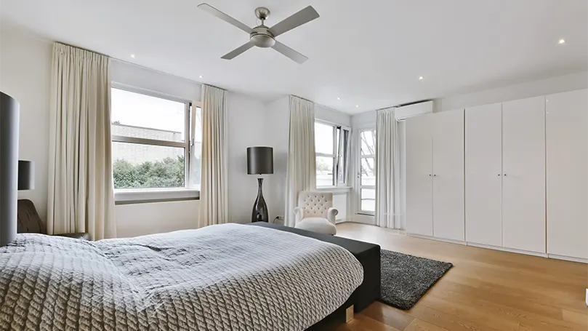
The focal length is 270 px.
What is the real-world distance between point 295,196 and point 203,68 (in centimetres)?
260

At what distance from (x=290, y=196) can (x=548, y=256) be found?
3809mm

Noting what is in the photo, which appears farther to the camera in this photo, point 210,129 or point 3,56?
point 210,129

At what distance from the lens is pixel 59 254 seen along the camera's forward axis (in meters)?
1.26

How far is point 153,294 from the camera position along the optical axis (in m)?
1.15

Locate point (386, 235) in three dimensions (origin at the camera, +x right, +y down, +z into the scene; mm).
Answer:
(1721, 1301, 5016)

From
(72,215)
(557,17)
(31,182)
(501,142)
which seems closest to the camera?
(31,182)

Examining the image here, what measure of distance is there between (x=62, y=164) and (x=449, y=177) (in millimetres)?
5392

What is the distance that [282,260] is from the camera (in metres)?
1.67

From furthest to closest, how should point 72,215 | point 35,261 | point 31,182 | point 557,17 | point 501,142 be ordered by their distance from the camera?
point 501,142 → point 72,215 → point 557,17 → point 31,182 → point 35,261

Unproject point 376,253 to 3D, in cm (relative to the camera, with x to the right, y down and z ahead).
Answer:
(71, 76, 232)

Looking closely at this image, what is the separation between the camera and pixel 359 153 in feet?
21.4

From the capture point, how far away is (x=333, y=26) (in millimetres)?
2666

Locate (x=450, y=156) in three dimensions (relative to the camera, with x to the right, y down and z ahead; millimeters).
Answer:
(2625, -158, 4500)

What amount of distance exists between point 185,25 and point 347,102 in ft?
11.9

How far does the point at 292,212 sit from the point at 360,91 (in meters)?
2.48

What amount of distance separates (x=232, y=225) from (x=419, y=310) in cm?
183

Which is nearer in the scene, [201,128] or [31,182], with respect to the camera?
[31,182]

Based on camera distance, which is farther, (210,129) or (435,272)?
(210,129)

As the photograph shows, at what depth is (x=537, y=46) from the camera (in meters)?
3.05

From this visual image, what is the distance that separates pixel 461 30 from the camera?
273 centimetres

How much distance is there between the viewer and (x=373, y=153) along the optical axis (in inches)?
250

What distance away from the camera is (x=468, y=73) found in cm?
386
